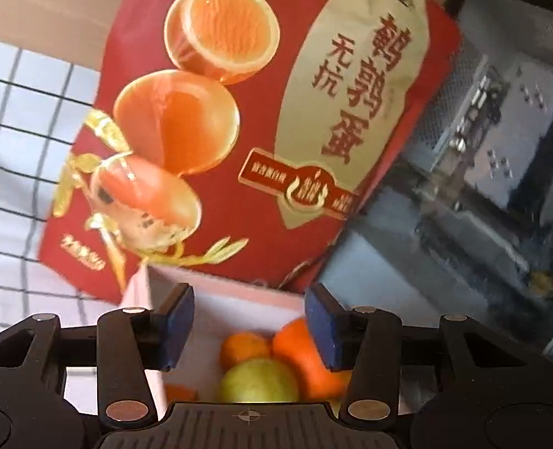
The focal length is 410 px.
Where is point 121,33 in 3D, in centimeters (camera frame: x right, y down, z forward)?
(-10.2, -12.6, 23.6)

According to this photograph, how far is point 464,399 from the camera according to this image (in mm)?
63

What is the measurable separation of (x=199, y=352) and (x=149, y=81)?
0.21m

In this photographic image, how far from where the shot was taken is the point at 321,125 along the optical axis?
0.30 metres

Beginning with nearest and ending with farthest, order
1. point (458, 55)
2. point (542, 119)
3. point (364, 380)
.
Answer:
point (364, 380), point (542, 119), point (458, 55)

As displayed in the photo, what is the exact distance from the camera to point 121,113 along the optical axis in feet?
0.85

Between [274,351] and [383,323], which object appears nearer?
[383,323]

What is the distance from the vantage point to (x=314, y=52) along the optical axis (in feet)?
0.88

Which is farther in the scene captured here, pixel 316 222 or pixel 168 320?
pixel 316 222

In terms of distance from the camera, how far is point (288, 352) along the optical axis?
0.32 m

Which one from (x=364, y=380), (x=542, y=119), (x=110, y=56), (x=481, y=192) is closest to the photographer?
(x=364, y=380)

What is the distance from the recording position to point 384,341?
0.09m

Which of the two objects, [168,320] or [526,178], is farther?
[526,178]

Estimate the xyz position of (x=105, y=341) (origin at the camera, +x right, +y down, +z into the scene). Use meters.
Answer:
(-0.037, 0.026, 0.081)

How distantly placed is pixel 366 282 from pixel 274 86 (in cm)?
21.8

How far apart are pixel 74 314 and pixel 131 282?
0.188 feet

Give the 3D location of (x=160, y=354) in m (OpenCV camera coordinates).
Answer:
(-0.028, 0.033, 0.096)

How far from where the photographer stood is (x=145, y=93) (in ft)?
0.83

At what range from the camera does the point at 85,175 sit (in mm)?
277

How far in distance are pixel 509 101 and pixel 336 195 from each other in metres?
0.18

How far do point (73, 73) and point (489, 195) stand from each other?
0.36 meters

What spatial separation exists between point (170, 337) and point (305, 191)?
9.04 inches

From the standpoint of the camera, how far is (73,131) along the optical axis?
311mm
